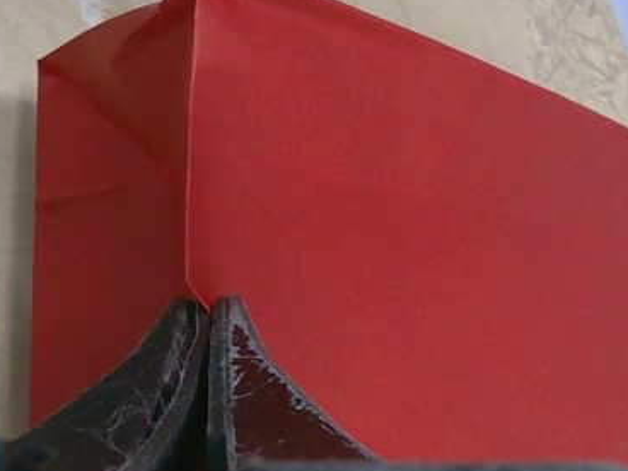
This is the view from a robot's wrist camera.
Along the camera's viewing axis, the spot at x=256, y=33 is 17.6 centimeters out.
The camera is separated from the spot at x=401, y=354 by 19.7 centimeters.
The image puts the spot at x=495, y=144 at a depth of 22.9 centimeters.
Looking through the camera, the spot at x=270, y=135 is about 17.6 centimeters away.
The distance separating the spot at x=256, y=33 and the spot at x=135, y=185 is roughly 4.7 centimeters.
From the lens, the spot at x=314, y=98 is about 18.6 centimeters away.
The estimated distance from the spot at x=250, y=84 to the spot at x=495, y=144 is 9.0 centimeters.
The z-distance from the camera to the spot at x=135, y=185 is 16.6 centimeters.
